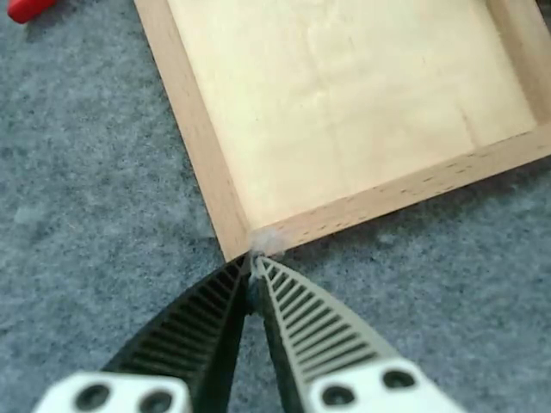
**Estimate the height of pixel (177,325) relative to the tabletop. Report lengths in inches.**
1.6

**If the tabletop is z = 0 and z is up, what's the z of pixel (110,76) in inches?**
0.0

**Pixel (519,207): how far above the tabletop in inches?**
0.0

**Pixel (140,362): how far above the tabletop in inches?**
2.1

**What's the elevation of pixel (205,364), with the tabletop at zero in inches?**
2.0

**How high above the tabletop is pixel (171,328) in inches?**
1.7

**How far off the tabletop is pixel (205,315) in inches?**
1.4

